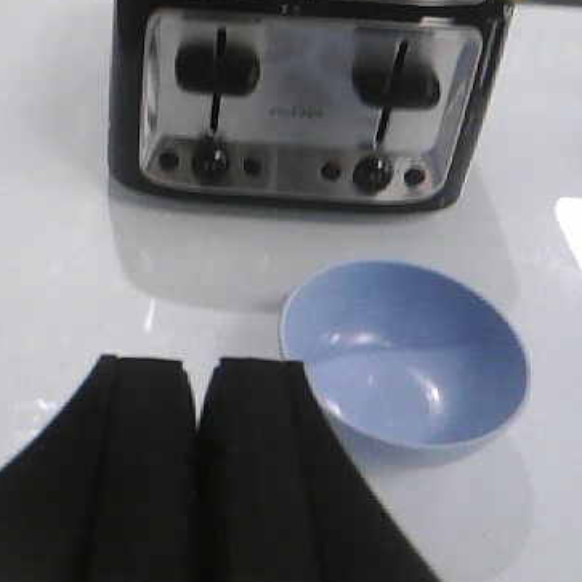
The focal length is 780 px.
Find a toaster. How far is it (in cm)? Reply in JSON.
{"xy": [308, 39], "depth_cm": 49.4}
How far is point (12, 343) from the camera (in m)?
0.487
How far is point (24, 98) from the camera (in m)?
0.693
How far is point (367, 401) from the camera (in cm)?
46.3
